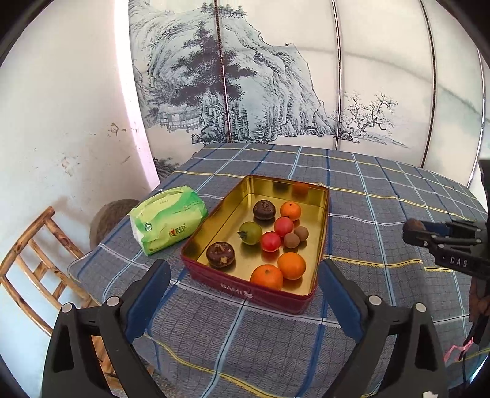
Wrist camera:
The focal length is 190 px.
Question: Measure the straight-line distance from the checked tablecloth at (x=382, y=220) to the green fruit at (x=250, y=232). (in m)
Answer: 0.283 m.

Question: Which is nearer to us in this shot, the red tin or the green tissue pack?
Answer: The red tin.

Question: how far away is the dark brown fruit at (x=220, y=254) from the red tin at (x=245, y=294)
(in m)
Answer: 0.070 m.

Question: will need to grip the green fruit at (x=250, y=232), how wide is it
(in m)
Answer: 0.036 m.

Question: Let me know whether the dark brown fruit at (x=220, y=254) exceeds 0.078 m in width. Answer yes or no.
Answer: No.

Question: I need to know which is nearer the camera, the dark brown fruit at (x=220, y=254) or the checked tablecloth.
Answer: The dark brown fruit.

